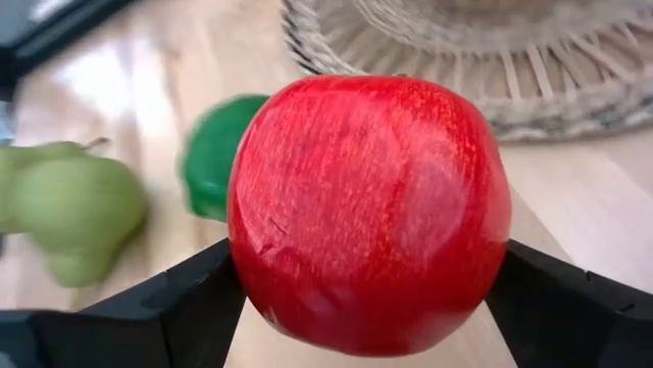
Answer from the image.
### What is the depth value of the spot at (542, 262) in cm?
7.8

### which one closer to camera, the spot at (300, 105) or the spot at (401, 37)?
spot at (300, 105)

### I need to know: is the spot at (456, 189) over 3 cm from the camera? Yes or no?
yes

### What's the camera's distance to the spot at (378, 262) in cm?
6.5

### Say the depth of the spot at (174, 304). Report lengths in cm.
6.2

